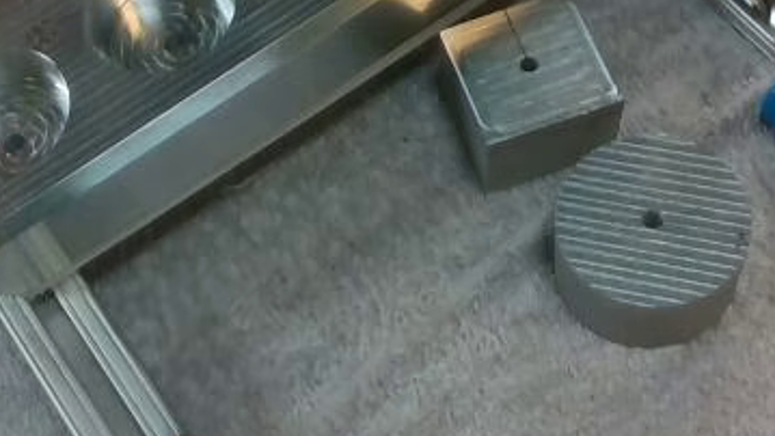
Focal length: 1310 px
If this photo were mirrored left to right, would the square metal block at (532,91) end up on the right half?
No

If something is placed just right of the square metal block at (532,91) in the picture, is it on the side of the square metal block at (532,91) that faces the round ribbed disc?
Yes

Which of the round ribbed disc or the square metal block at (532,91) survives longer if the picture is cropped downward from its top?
The round ribbed disc

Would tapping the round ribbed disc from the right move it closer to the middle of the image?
Yes

